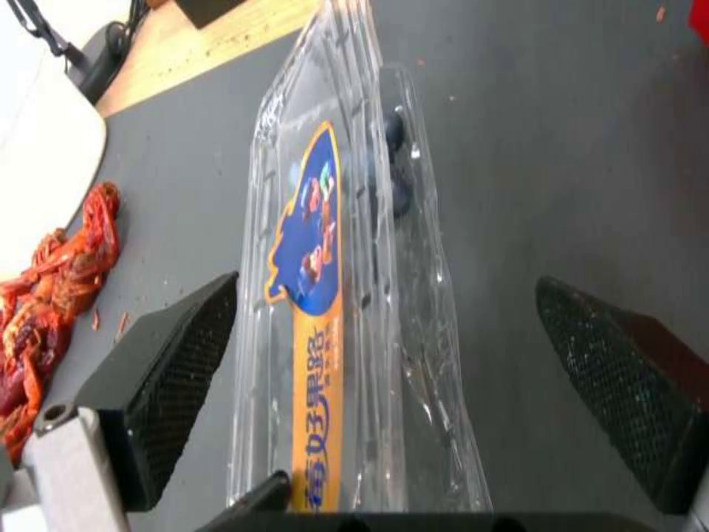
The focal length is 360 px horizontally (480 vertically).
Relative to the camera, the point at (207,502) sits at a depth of 21 cm.
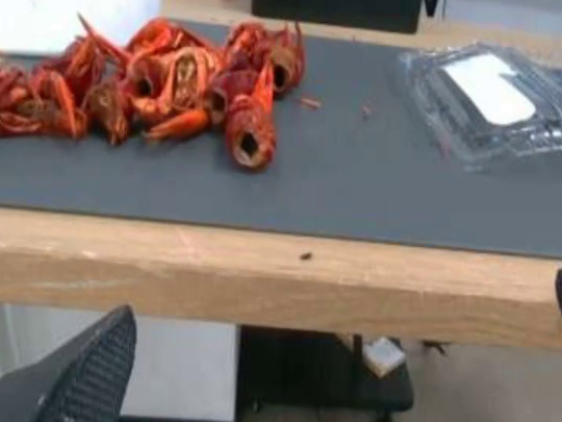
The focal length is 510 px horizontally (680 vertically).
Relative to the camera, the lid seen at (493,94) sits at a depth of 40 cm.
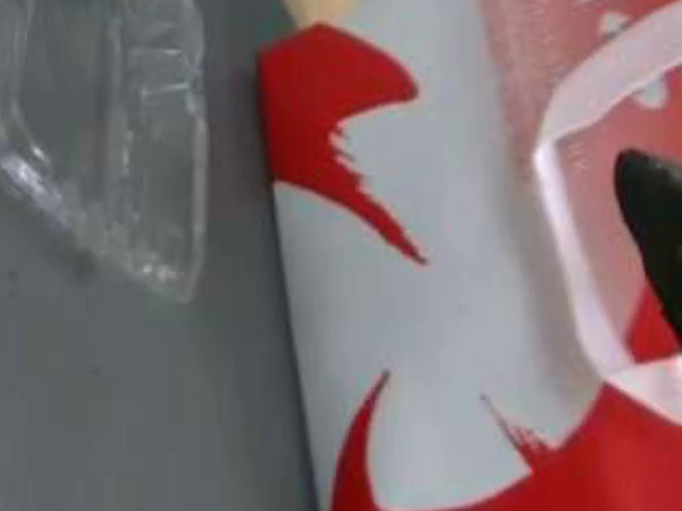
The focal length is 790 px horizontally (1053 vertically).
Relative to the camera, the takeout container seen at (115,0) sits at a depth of 34 cm.
